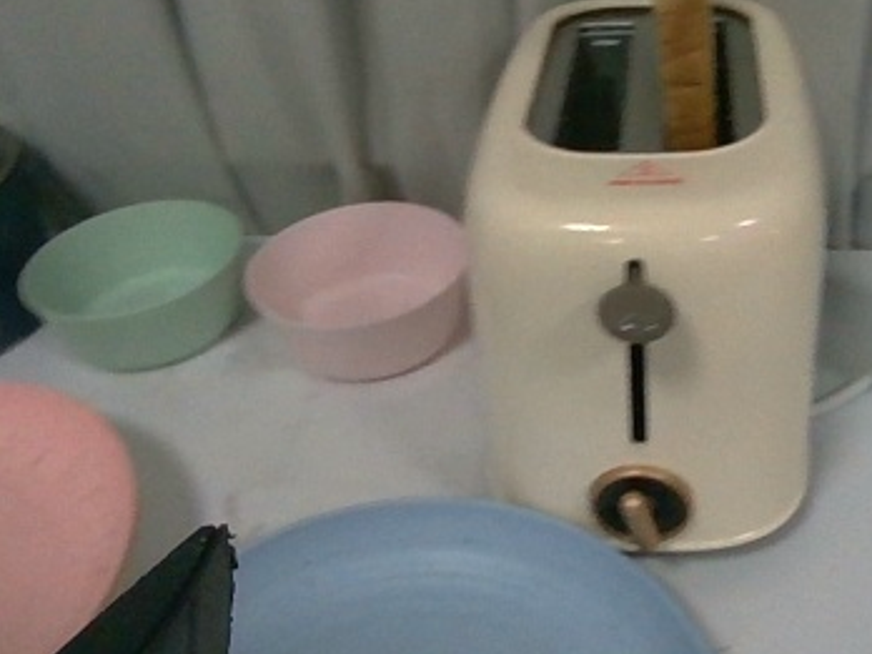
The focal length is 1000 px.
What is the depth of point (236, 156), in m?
0.589
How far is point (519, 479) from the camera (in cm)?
40.0
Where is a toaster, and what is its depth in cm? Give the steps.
Position in the image: (645, 276)
Endpoints: (469, 274), (820, 274)
Size in pixels = 820 - 469 = 351 px
Actual size ~ 12.1 cm
Distance = focal length * actual size / size in pixels = 1000 * 12.1 / 351 = 34.5 cm
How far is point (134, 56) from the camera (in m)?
0.547
